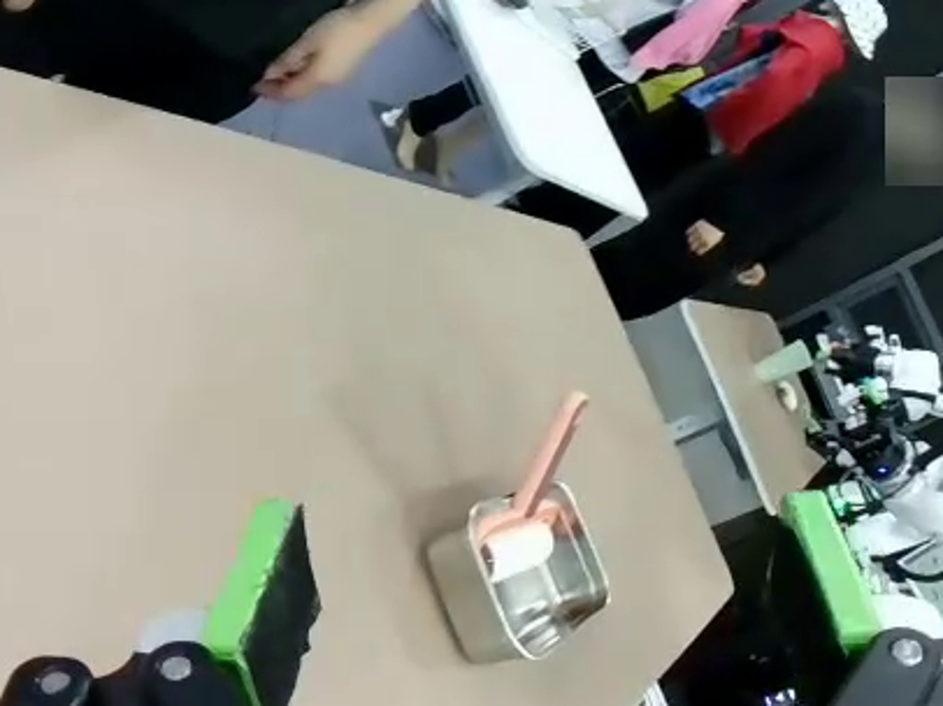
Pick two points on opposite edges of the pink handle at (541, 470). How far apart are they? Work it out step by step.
True size ≈ 10.7 cm
Opposite edges: (521, 515), (579, 393)
Apparent size = √((579 − 521)² + (515 − 393)²) = 135 px
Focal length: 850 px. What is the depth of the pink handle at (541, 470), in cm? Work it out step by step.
Depth = focal length × true size ÷ apparent size = 850 × 10.7 ÷ 135 = 67.4 cm
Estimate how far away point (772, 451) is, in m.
2.150
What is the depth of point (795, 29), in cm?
285.3
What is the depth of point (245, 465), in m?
0.510
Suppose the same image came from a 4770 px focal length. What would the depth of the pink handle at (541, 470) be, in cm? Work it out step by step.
Depth = focal length × true size ÷ apparent size = 4770 × 10.7 ÷ 135 = 378.1 cm
